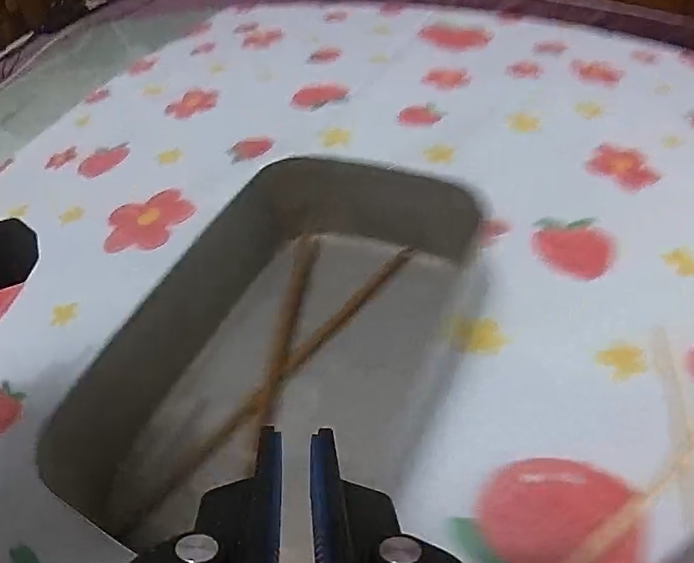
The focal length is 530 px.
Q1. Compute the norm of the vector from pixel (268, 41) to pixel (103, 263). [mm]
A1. 384 mm

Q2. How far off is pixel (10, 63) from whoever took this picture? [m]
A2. 1.175 m

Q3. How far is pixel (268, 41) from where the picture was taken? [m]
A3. 0.583 m

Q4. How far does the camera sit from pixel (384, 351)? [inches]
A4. 9.8 in

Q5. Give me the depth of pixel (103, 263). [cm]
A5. 32.4 cm

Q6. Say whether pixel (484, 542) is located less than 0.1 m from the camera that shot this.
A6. no

